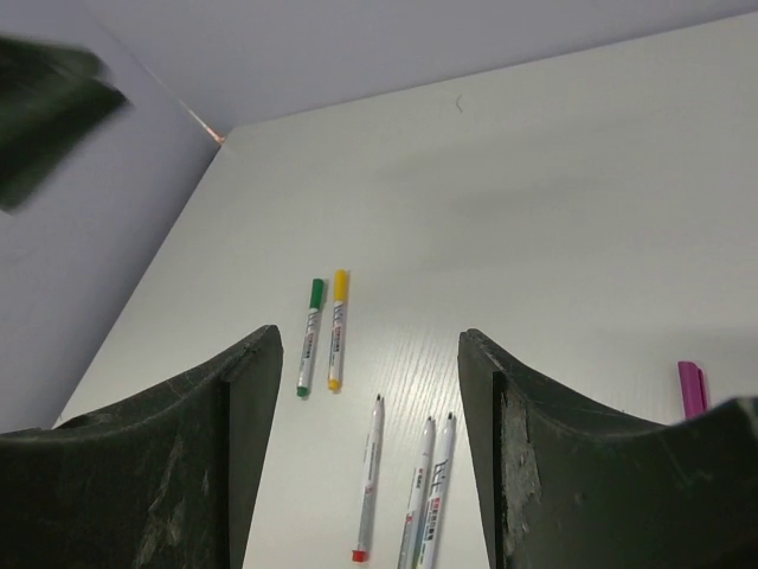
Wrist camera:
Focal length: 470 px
<question>How far is the thin white pen at 443,461 from the end effector fingertips? A rough figure will do.</question>
<answer>roughly 10 inches</answer>
<question>How far forward along the approach axis does the yellow cap at 340,277 sit relative to the gripper's fingertips? A rough figure will do.</question>
<answer>roughly 10 inches</answer>
<question>how much left or right till im lined up with the yellow cap at 340,277
A rough figure will do.</question>
<answer>left 2 inches</answer>
